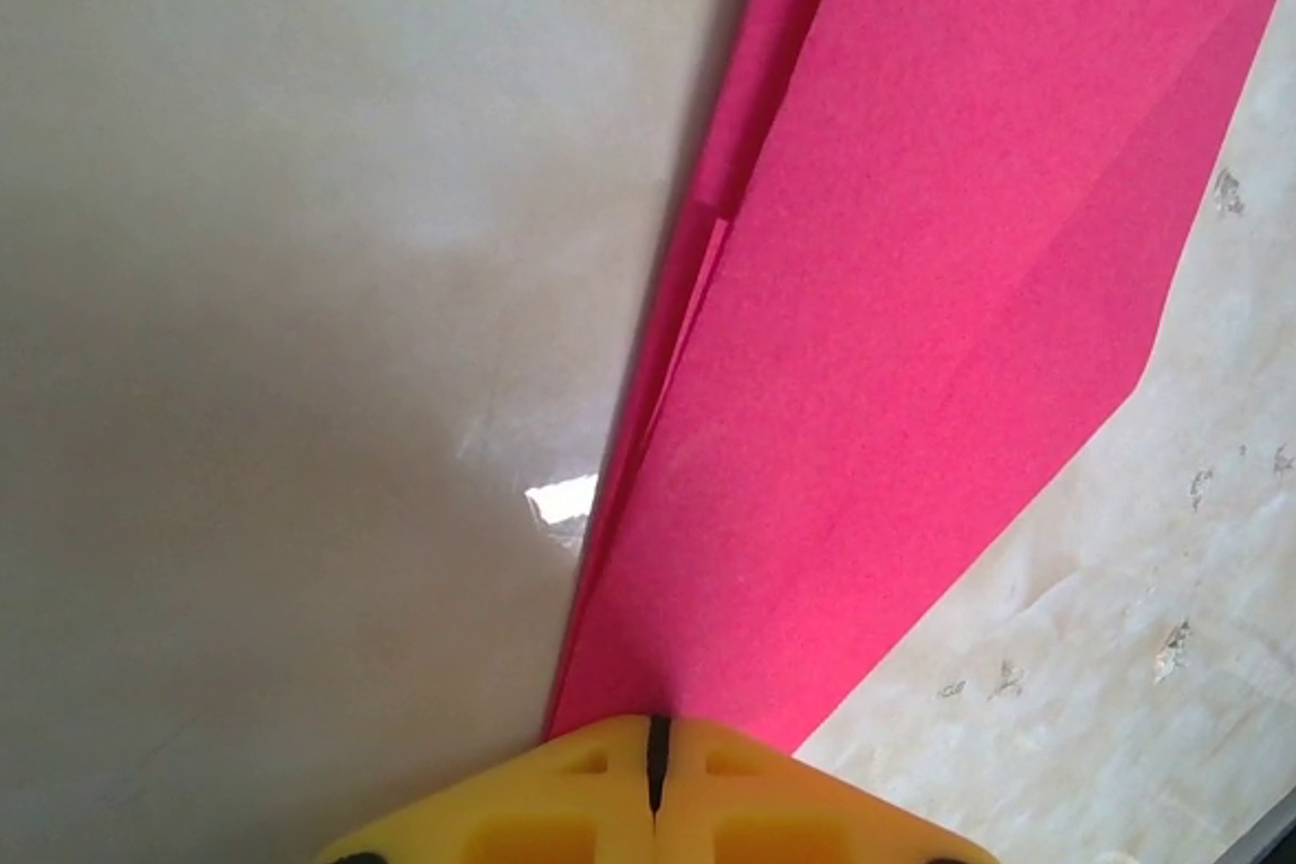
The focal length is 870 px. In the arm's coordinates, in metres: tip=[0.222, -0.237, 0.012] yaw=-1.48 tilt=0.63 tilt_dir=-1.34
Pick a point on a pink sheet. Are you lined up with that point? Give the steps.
Pink sheet: at (962, 144)
Going straight down, the gripper lands at: (644, 754)
Error right in the picture ≈ 0.038 m
Error up in the picture ≈ 0.063 m
Picture right, in the arm's axes = (cos(yaw), sin(yaw)) = (cos(-1.48), sin(-1.48)) = (0.091, -0.996)
Picture up, in the arm's axes = (-sin(yaw), cos(yaw)) = (0.996, 0.091)
Move = error right × picture right + error up × picture up = 0.038 × (0.091, -0.996) + 0.063 × (0.996, 0.091) = (0.066, -0.032) m
New position = tip + move = (0.222, -0.237) + (0.066, -0.032) = (0.288, -0.269) m
Length of the move = √(0.066² + (-0.032)²) = 0.073 m
Lined up (within 0.02 m)? 0.073 ≥ 0.02, so no
